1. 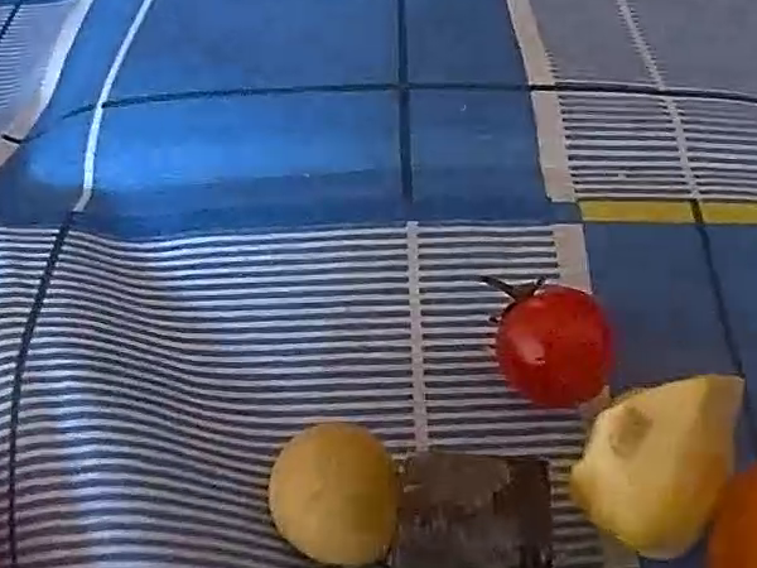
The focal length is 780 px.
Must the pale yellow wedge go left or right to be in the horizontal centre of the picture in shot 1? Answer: left
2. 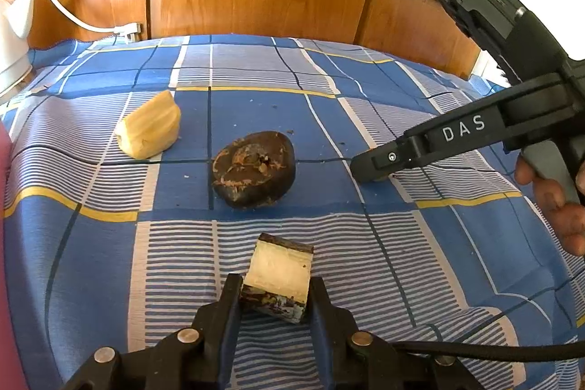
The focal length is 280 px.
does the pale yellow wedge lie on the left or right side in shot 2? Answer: left
